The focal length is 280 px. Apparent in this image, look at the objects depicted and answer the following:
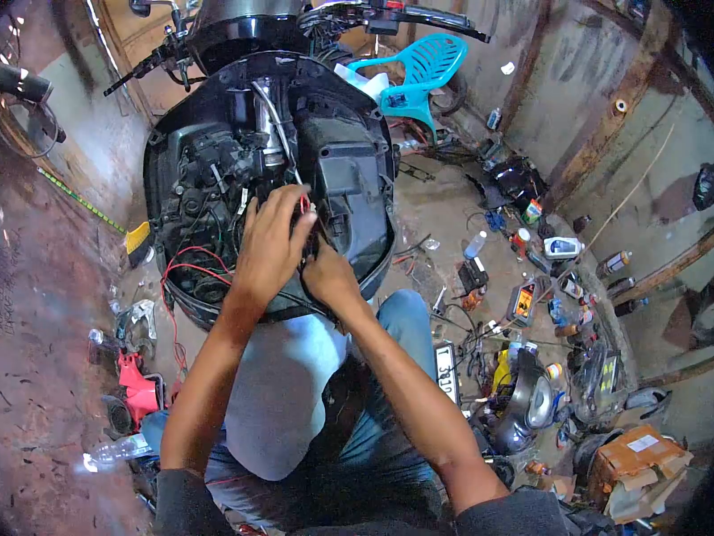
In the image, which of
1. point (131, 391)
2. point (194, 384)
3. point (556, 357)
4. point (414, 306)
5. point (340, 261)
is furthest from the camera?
point (556, 357)

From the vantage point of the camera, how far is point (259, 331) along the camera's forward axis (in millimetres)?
432

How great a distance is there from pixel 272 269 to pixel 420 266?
94.3 cm

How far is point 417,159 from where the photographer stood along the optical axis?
153.2cm

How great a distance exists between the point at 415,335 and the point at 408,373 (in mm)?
194

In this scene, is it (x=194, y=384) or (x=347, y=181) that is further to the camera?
(x=347, y=181)

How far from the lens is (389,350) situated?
1.075ft

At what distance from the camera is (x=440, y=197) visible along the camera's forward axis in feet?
4.518

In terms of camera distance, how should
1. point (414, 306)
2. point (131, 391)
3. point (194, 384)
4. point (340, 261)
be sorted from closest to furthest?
point (194, 384) < point (340, 261) < point (414, 306) < point (131, 391)

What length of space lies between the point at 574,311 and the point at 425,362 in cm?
100.3

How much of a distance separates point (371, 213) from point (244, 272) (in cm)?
22.5

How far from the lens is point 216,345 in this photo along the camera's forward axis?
285mm

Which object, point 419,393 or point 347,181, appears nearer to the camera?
point 419,393

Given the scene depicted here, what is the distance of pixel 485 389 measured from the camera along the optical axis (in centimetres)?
90.1

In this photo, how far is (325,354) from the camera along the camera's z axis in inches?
18.93

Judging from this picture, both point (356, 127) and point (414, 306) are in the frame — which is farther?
point (414, 306)

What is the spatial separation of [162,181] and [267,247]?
0.676 ft

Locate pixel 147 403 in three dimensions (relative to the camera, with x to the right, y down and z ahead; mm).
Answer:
(-787, 519, 717)

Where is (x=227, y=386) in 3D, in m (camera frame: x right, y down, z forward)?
(-0.162, 0.151, 0.296)

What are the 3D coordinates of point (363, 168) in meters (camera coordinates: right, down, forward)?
(0.012, -0.158, 0.417)

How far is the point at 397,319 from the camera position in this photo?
515 millimetres

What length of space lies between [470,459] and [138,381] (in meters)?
1.139

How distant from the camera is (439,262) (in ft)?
3.871
